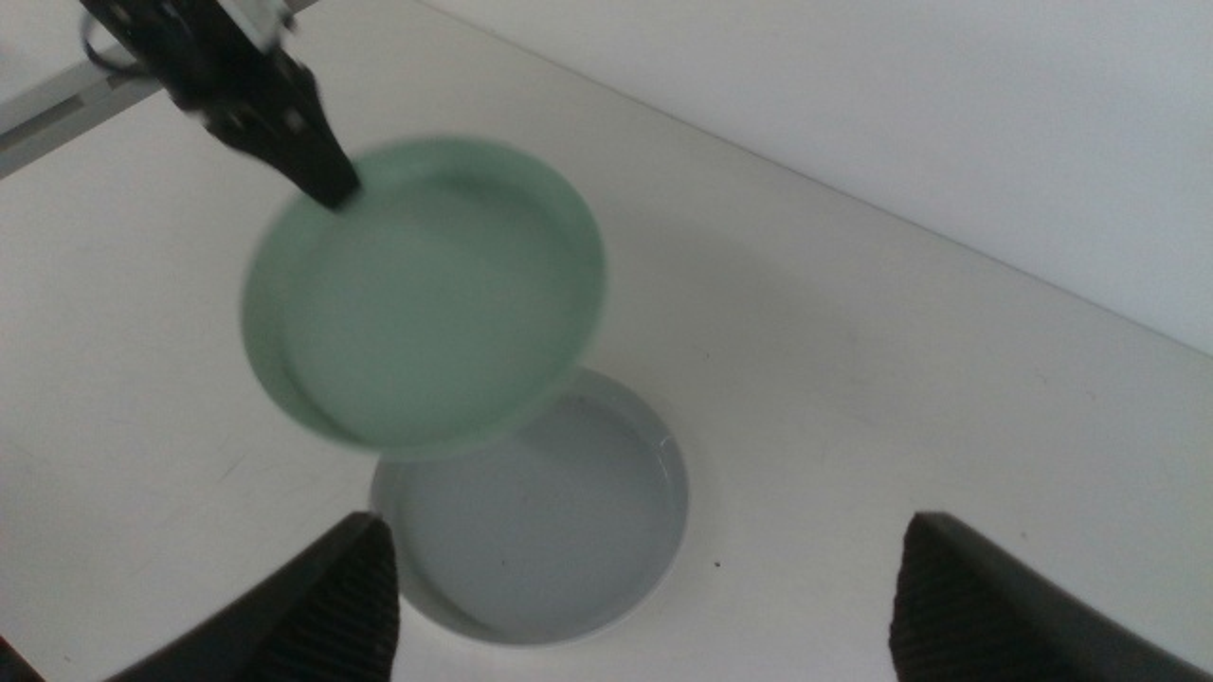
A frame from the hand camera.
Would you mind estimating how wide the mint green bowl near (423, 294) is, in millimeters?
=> About 181 millimeters.
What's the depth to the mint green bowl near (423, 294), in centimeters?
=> 45.4 centimeters.
